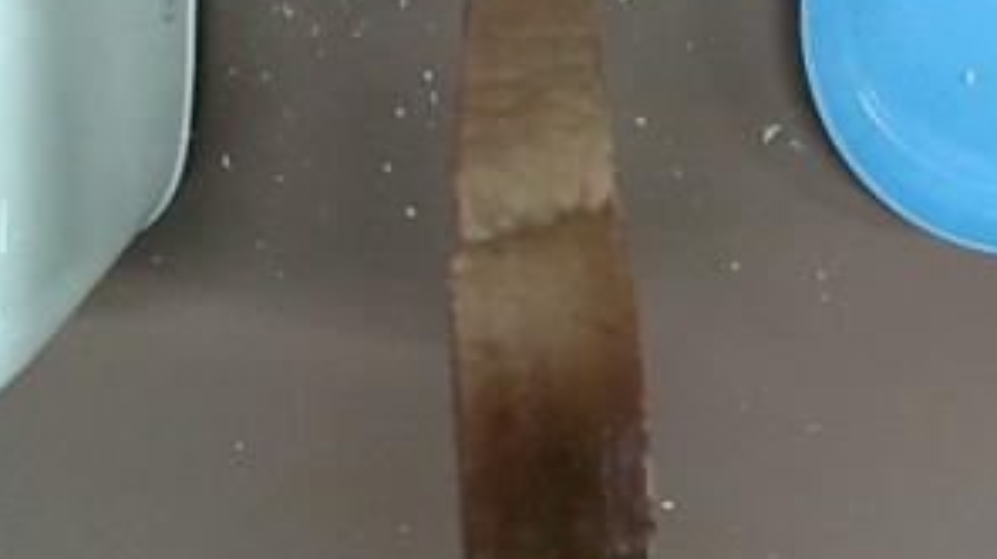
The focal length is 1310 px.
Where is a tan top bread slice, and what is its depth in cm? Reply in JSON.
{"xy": [547, 335], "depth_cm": 12.9}
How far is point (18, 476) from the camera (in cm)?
52.1
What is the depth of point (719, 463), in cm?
54.2
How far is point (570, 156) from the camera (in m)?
0.147
